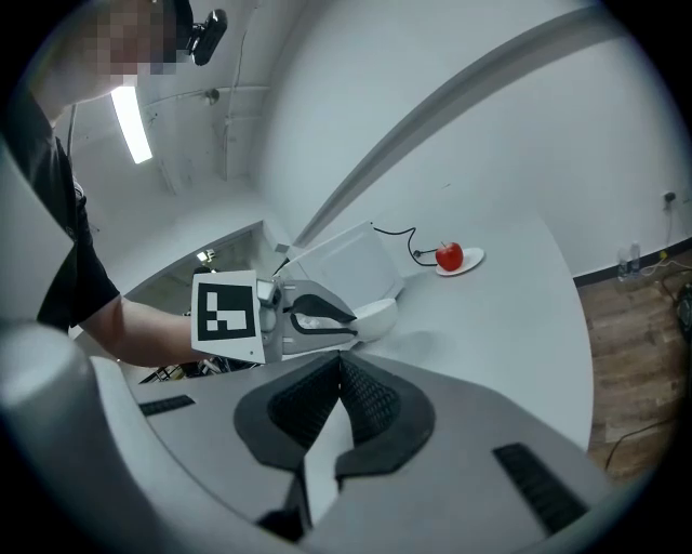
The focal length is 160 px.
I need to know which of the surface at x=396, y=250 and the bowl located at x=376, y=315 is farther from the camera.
I think the surface at x=396, y=250.
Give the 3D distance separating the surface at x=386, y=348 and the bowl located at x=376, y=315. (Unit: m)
Roughly 0.151 metres.
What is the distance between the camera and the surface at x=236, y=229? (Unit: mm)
2360 millimetres or so.
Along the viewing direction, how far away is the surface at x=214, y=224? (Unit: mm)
It's roughly 2165 millimetres from the lens.
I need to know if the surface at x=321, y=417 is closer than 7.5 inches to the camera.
yes
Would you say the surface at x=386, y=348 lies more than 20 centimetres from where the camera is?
yes
